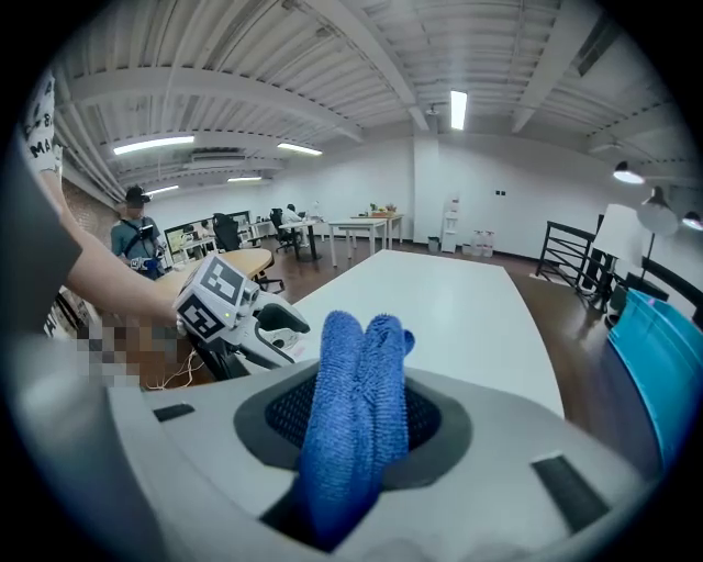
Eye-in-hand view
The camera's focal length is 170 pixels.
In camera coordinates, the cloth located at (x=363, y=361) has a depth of seven centimetres.
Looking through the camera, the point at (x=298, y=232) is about three hundred eighty-nine centimetres away.
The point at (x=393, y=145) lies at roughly three hundred twenty-one centimetres from the camera.
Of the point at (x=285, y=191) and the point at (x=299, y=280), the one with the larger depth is the point at (x=285, y=191).
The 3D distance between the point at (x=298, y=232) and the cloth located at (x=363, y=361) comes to four hundred twenty-three centimetres.
